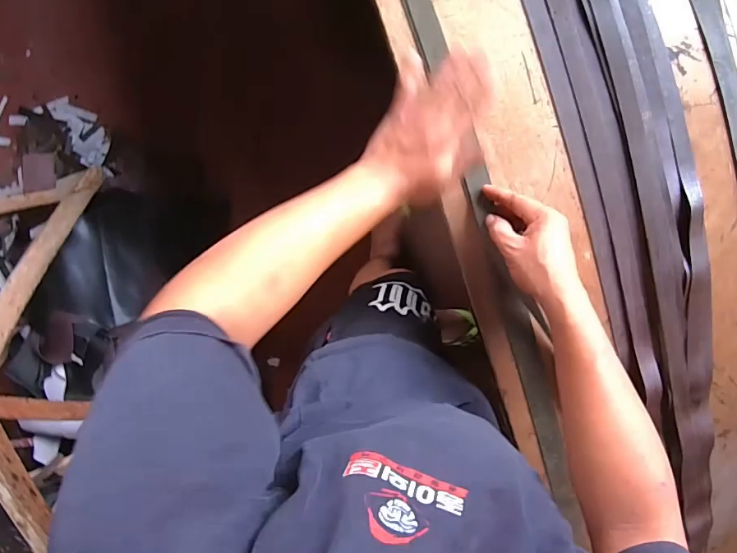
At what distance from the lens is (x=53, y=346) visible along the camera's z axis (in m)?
1.343

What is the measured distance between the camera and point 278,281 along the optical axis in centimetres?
39.5

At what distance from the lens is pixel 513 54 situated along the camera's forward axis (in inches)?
19.08

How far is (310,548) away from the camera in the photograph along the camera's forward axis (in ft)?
0.643

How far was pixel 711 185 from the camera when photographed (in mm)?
499

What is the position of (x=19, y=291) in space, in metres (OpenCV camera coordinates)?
(-0.796, 0.050, 0.947)

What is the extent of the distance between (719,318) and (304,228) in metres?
0.538

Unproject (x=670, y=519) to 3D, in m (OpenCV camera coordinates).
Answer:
(0.244, 0.213, 0.335)

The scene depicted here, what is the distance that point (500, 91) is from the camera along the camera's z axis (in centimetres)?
49.9

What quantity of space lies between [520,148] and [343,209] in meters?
0.209

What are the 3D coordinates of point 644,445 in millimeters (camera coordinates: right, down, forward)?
(227, 149, 365)

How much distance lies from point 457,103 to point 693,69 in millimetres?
300

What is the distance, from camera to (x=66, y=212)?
3.756 ft

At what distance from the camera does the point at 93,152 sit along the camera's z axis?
1.423 metres

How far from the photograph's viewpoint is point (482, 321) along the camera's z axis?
0.577m
